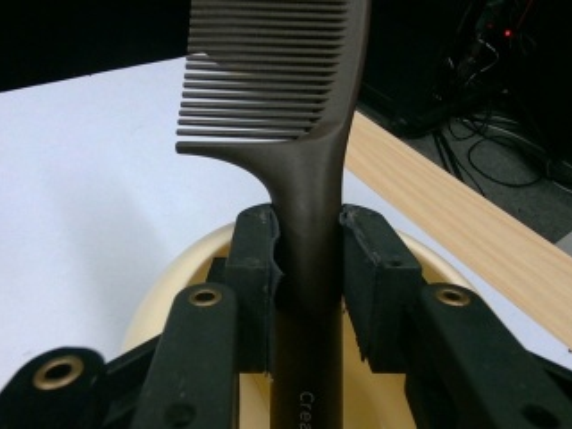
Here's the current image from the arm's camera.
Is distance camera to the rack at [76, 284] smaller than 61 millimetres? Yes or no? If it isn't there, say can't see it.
can't see it

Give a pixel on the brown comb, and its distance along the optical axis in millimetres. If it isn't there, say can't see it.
[302, 233], 95 millimetres

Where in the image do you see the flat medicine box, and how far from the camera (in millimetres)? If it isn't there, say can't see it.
can't see it

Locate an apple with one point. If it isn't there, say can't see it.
can't see it

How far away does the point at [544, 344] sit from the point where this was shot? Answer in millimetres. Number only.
207

